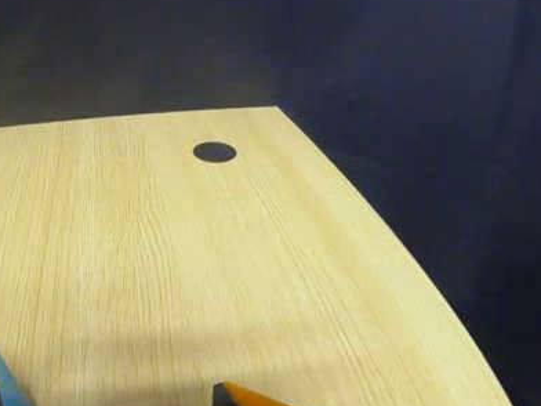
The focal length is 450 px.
Work out how far the surface at [435, 73] is from the camera's viewpoint. [cm]
Answer:
64.7 cm
Is the surface at [22, 66] or the surface at [170, 246] the nearer one?
Answer:
the surface at [170, 246]
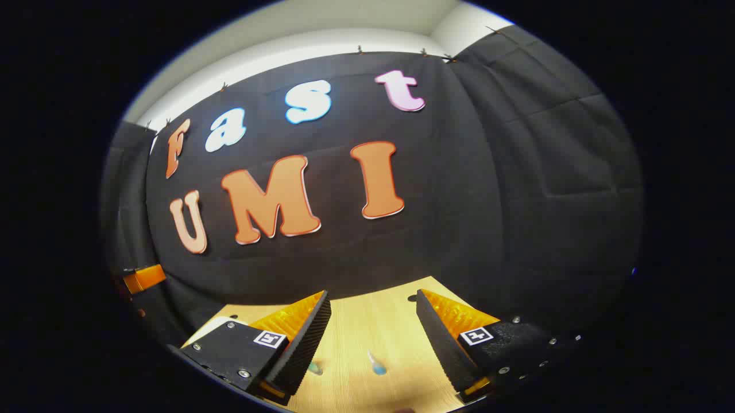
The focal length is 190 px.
Work out how far the surface at [519, 222] is from the camera's viewpoint. [cm]
Answer:
54.8 cm
